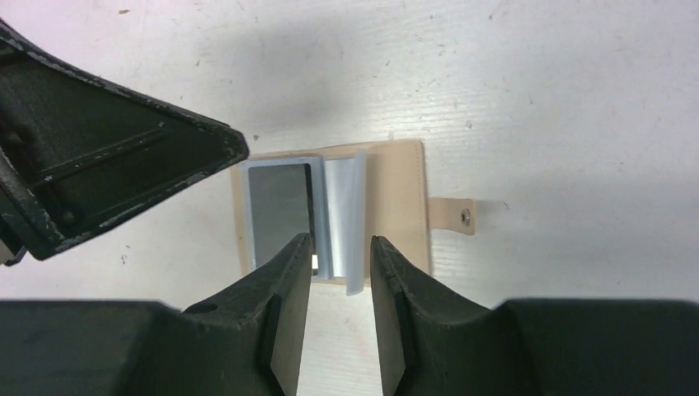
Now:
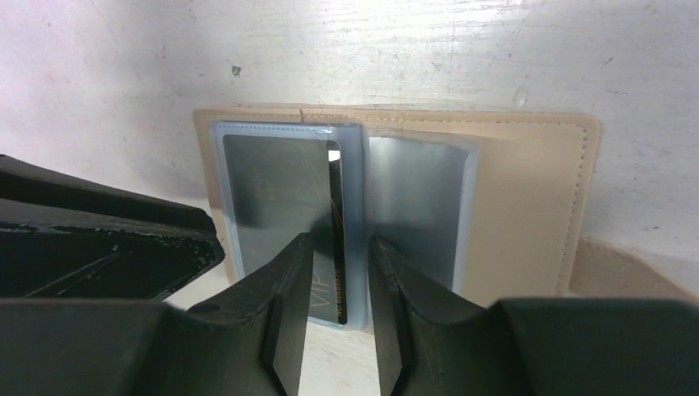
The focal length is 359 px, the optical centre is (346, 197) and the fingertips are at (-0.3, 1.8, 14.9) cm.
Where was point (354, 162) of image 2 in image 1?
[317, 173]
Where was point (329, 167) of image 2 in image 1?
[304, 178]
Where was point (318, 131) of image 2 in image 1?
[299, 160]
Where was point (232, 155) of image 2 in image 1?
[252, 181]
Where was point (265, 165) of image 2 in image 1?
[271, 182]
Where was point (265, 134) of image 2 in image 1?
[272, 164]
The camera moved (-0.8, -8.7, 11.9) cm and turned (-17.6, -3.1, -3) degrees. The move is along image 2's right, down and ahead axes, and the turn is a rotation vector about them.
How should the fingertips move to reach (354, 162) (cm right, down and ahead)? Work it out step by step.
In image 1: (317, 173)
Lens distortion: small
Without the rotation = (317, 173) rotated by (17.6, 3.1, 3) degrees = (340, 55)
Disparity in y = 55 - 162 = -107 px
Pixels from centre = 55 - 197 = -142 px
Depth = (focal length × move down - pixels from centre × move ahead) / disparity = (359 × (-8.7) - (-142) × 11.9) / (-107) = (-3123.3 - (-1689.8)) / (-107) = -1433.5 / (-107) = 13.4 cm
Right of the camera = (x - centre x) × depth / focal length = (354 - 346) × 13.4 / 359 = 0.3 cm
Down from the camera = (y - centre y) × depth / focal length = (162 - 197) × 13.4 / 359 = -1.3 cm
From the fingertips = (right, down, depth) - fingertips = (0.3, -1.3, 13.4) - (-0.3, 1.8, 14.9) = (0.6, -3.1, -1.5) cm
Between the fingers? no
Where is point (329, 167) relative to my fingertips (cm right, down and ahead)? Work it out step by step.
In image 1: (304, 178)
Lens distortion: small
Without the rotation = (304, 178) rotated by (17.6, 3.1, 3) degrees = (326, 60)
Disparity in y = 60 - 167 = -107 px
Pixels from centre = 60 - 197 = -137 px
Depth = (focal length × move down - pixels from centre × move ahead) / disparity = (359 × (-8.7) - (-137) × 11.9) / (-107) = (-3123.3 - (-1630.3)) / (-107) = -1493 / (-107) = 14.0 cm
Right of the camera = (x - centre x) × depth / focal length = (329 - 346) × 14.0 / 359 = -0.7 cm
Down from the camera = (y - centre y) × depth / focal length = (167 - 197) × 14.0 / 359 = -1.2 cm
From the fingertips = (right, down, depth) - fingertips = (-0.7, -1.2, 14.0) - (-0.3, 1.8, 14.9) = (-0.4, -3.0, -0.9) cm
Between the fingers? no
